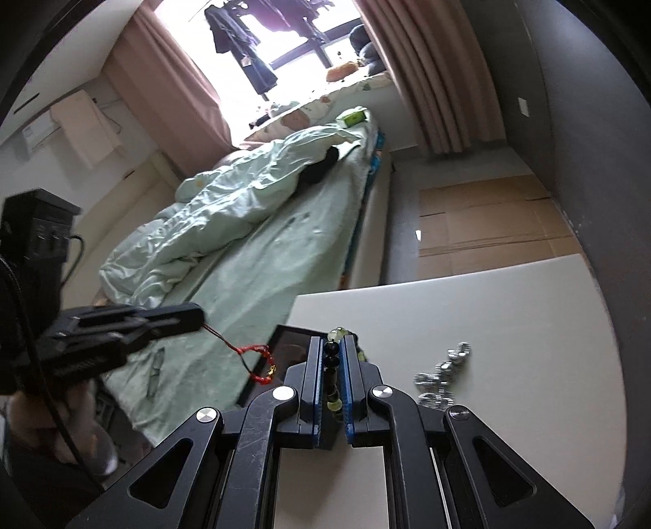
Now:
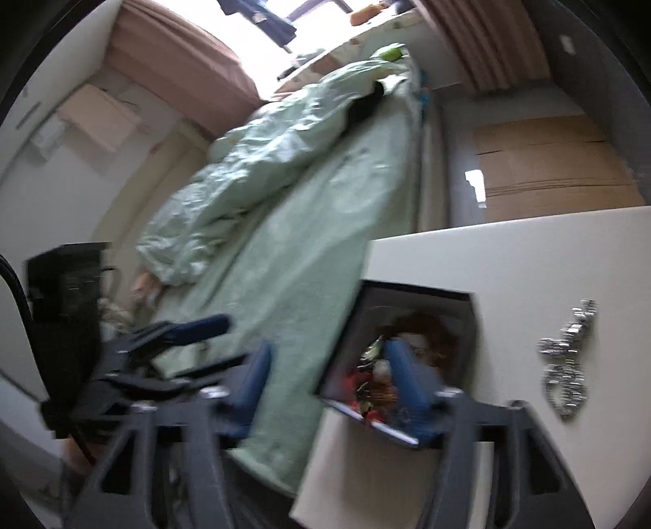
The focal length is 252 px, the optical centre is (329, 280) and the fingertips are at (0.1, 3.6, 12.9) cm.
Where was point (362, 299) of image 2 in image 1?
[276, 339]
